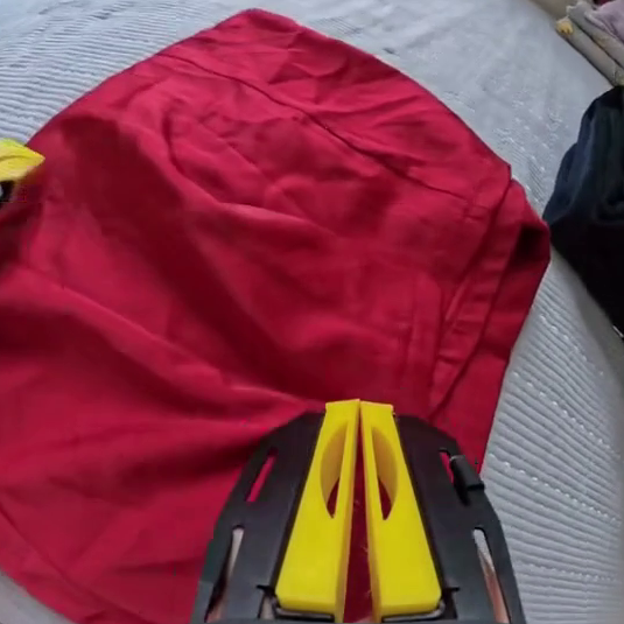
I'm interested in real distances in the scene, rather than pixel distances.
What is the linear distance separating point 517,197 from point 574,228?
9.5 centimetres

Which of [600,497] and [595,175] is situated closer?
[600,497]

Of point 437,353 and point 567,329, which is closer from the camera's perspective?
point 437,353

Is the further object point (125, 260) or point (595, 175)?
point (595, 175)

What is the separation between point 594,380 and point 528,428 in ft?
0.388

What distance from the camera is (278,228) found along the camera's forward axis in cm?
19.3

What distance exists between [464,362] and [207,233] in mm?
173

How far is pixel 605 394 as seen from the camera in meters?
0.239

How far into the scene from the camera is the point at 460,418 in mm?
180

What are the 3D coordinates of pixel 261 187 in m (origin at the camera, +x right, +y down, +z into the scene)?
(-0.033, -0.079, 0.205)

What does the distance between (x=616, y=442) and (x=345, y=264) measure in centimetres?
33.3

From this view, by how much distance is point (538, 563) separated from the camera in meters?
0.167

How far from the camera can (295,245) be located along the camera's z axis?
0.196 metres

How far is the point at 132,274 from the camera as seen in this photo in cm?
17.7

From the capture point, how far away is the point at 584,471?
206 mm

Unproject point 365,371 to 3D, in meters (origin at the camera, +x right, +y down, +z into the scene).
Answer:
(0.030, 0.033, 0.180)

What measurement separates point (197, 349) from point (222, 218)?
0.240ft

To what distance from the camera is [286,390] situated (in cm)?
17.5

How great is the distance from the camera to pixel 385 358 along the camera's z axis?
18.5 cm

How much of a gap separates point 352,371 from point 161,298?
0.114 m

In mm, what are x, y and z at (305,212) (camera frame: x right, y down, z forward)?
(-5, -63, 207)

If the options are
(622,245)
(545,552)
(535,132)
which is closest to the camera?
(545,552)

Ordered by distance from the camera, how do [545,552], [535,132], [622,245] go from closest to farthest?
1. [545,552]
2. [622,245]
3. [535,132]
